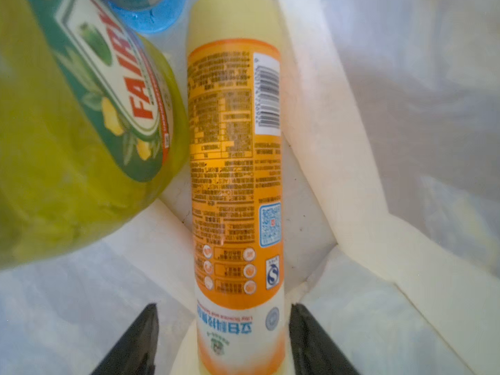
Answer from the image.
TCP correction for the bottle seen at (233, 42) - Right 0.1 centimetres / up 9.5 centimetres.
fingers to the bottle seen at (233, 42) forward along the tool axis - 5.5 centimetres.
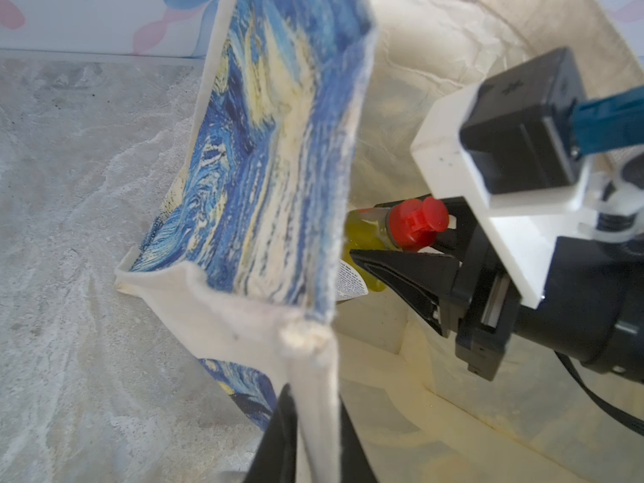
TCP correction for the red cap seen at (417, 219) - Right 6.5 centimetres / up 1.5 centimetres.
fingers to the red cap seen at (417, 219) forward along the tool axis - 9.7 centimetres.
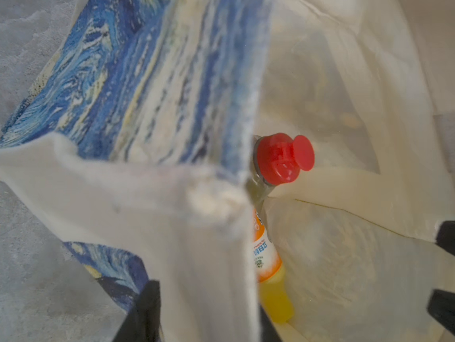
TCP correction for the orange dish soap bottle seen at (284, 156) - Right 5.0 centimetres / up 0.9 centimetres.
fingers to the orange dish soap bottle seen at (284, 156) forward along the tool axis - 7.2 centimetres.
